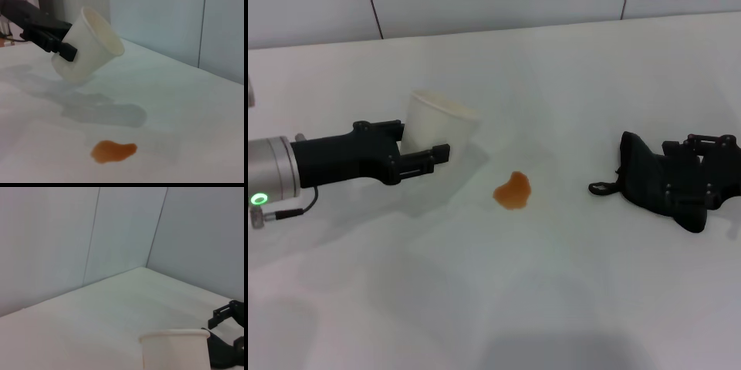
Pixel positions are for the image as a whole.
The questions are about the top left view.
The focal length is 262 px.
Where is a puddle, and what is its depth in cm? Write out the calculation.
Location: (113, 151)
Endpoints: (91, 151), (135, 151)
Size in pixels = 135 - 91 = 44 px
Actual size ~ 5.7 cm
Depth = focal length * actual size / size in pixels = 262 * 5.7 / 44 = 33.9 cm
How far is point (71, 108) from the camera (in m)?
0.443
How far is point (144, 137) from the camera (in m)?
0.371
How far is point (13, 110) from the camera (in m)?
0.435
